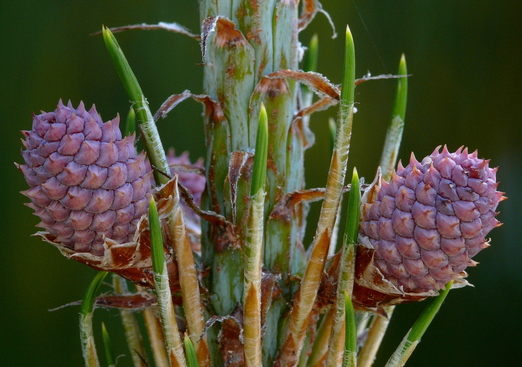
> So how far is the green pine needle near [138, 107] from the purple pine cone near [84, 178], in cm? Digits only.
0.7
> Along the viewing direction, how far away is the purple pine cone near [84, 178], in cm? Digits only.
5.4
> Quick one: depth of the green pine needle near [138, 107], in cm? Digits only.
5.6
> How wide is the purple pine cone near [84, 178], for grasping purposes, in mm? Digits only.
10
